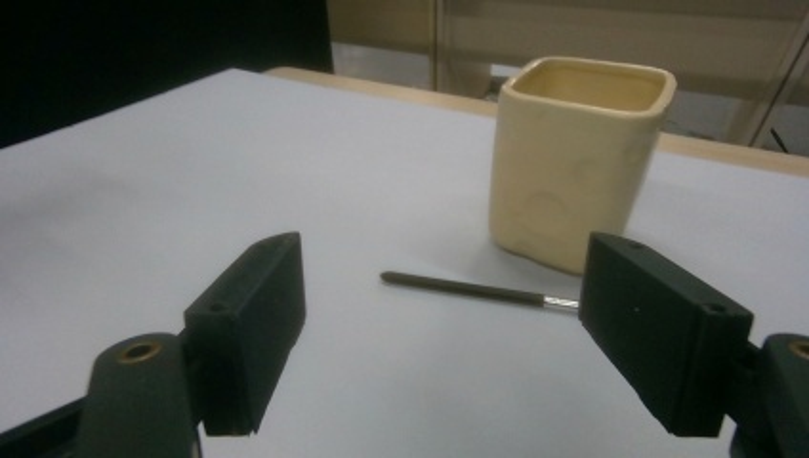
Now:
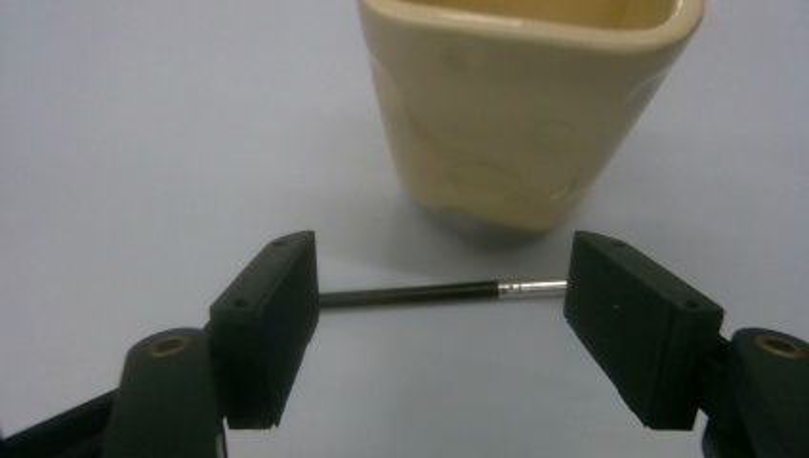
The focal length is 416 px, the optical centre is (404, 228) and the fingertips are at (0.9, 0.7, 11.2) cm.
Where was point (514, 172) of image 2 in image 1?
[565, 200]
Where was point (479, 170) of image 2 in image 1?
[545, 198]
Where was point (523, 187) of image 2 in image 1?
[570, 215]
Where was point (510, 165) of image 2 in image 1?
[563, 192]
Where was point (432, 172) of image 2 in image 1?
[514, 205]
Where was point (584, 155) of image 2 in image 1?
[609, 185]
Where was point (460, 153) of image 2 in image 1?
[535, 184]
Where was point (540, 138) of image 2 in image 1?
[582, 169]
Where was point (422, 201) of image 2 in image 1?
[502, 238]
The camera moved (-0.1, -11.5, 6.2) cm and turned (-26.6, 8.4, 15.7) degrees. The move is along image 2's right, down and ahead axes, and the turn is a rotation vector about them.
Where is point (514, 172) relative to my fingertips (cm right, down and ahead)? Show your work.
Same point in image 1: (565, 200)
Lens distortion: small
Without the rotation = (565, 200) rotated by (26.6, -8.4, -15.7) degrees = (476, -51)
Parallax in y = -51 − 172 = -223 px
Pixels from centre = -51 − 228 = -279 px
Depth = (focal length × move down − pixels from centre × move ahead) / parallax = (416 × (-11.5) − (-279) × 6.2) / (-223) = (-4784 − (-1729.8)) / (-223) = -3054.2 / (-223) = 13.7 cm
Right of the camera = (x − centre x) × depth / focal length = (514 − 404) × 13.7 / 416 = 3.6 cm
Down from the camera = (y − centre y) × depth / focal length = (172 − 228) × 13.7 / 416 = -1.8 cm
Offset = (right, down, depth) − fingertips = (3.6, -1.8, 13.7) − (0.9, 0.7, 11.2) = (2.7, -2.5, 2.5) cm
Between the fingers? no
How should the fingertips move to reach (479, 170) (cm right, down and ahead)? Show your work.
Same point in image 1: (545, 198)
Lens distortion: small
Without the rotation = (545, 198) rotated by (26.6, -8.4, -15.7) degrees = (454, -48)
Parallax in y = -48 − 170 = -218 px
Pixels from centre = -48 − 228 = -276 px
Depth = (focal length × move down − pixels from centre × move ahead) / parallax = (416 × (-11.5) − (-276) × 6.2) / (-218) = (-4784 − (-1711.2)) / (-218) = -3072.8 / (-218) = 14.1 cm
Right of the camera = (x − centre x) × depth / focal length = (479 − 404) × 14.1 / 416 = 2.5 cm
Down from the camera = (y − centre y) × depth / focal length = (170 − 228) × 14.1 / 416 = -2.0 cm
Offset = (right, down, depth) − fingertips = (2.5, -2.0, 14.1) − (0.9, 0.7, 11.2) = (1.6, -2.7, 2.9) cm
Between the fingers? no
